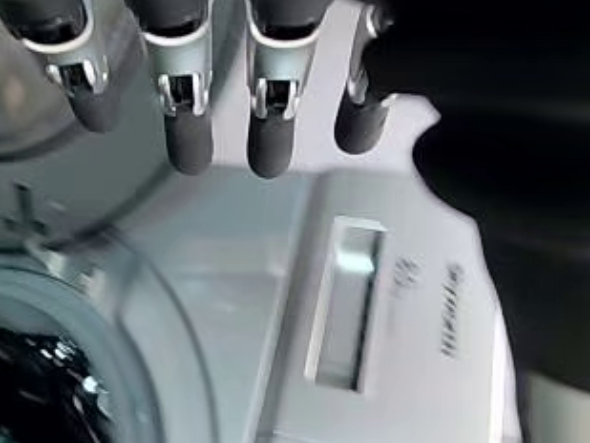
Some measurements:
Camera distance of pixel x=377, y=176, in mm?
426
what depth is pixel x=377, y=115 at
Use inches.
5.9
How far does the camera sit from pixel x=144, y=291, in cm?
39.9
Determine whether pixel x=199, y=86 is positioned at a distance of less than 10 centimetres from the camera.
No.
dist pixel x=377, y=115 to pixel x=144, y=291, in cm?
28.8
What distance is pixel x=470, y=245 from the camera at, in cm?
39.7
